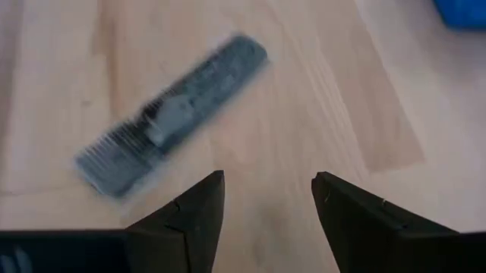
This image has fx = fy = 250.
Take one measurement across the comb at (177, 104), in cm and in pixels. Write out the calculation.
Real size ~ 13.1 cm
Endpoints: (91, 184), (249, 38)
Apparent size = sqrt((249 - 91)**2 + (184 - 38)**2) = 215 px
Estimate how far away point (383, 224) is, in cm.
6.2
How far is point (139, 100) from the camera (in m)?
0.138
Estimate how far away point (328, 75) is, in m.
0.176
